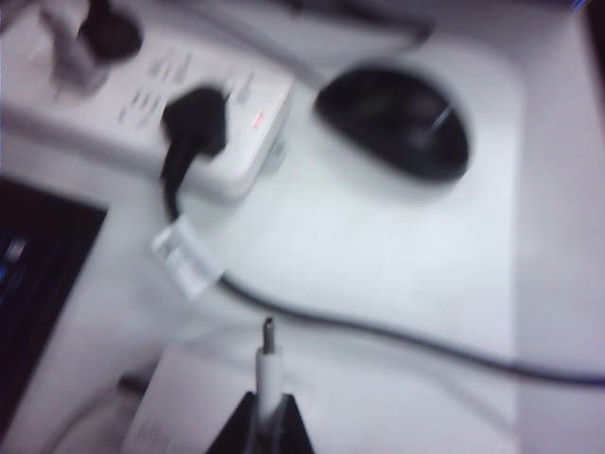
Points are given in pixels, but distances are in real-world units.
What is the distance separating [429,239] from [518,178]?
98 mm

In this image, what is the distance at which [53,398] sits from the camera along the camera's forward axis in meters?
0.197

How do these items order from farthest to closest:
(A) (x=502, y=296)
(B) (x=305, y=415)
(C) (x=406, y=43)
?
(C) (x=406, y=43) > (A) (x=502, y=296) > (B) (x=305, y=415)

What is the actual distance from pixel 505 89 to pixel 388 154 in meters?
0.125

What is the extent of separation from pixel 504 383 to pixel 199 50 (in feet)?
0.871

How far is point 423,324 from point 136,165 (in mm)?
188

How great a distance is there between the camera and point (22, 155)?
0.257 m

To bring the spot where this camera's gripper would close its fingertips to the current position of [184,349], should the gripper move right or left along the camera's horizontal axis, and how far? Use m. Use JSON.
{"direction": "left", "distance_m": 0.045}

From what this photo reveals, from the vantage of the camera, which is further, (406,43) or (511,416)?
(406,43)

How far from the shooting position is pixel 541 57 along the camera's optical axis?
392mm

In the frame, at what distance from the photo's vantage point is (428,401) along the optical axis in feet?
0.703

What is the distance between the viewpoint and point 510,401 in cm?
22.0

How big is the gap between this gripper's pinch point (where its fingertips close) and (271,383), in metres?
0.004

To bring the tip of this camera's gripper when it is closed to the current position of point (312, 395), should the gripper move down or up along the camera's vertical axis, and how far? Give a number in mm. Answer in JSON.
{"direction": "down", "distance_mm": 44}

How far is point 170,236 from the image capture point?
0.227 meters

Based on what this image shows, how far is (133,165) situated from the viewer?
10.10 inches

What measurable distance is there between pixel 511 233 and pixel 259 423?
22.6cm

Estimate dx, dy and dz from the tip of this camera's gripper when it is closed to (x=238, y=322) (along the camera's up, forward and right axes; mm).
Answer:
(-11, 128, -28)

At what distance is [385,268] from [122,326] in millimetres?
143

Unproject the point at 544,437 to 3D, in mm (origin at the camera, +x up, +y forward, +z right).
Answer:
(-104, 215, 116)

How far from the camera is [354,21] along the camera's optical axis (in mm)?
389

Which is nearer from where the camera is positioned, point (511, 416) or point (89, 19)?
point (511, 416)

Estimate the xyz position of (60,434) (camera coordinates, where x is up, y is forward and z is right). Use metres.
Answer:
(-0.092, 0.191, -0.111)

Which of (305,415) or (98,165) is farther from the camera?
(98,165)

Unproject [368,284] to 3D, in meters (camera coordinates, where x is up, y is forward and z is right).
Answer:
(-0.031, 0.241, 0.032)

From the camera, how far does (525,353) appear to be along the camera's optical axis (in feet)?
0.781

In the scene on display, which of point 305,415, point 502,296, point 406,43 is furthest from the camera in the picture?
point 406,43
